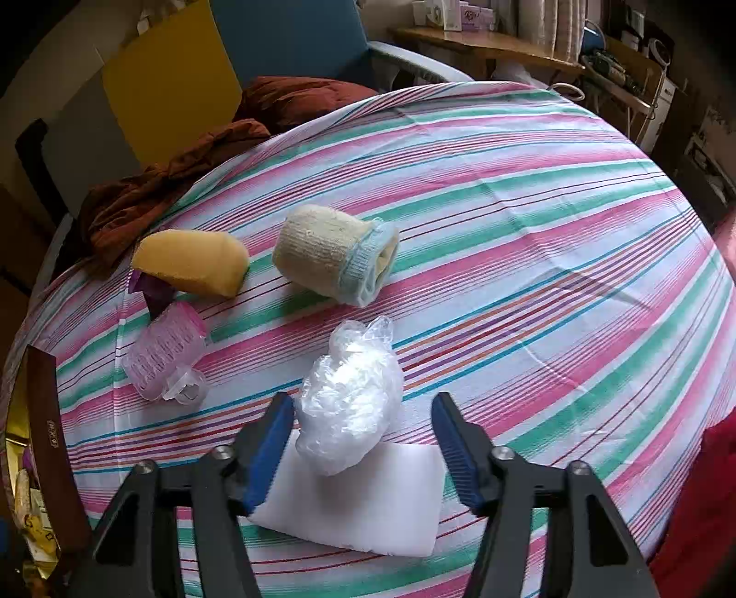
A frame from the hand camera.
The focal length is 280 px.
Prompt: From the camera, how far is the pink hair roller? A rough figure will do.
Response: 149 mm

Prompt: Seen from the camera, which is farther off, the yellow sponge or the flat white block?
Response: The yellow sponge

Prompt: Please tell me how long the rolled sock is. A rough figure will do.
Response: 71 mm

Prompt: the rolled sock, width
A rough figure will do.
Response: 50 mm

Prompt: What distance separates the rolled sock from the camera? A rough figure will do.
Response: 147 mm

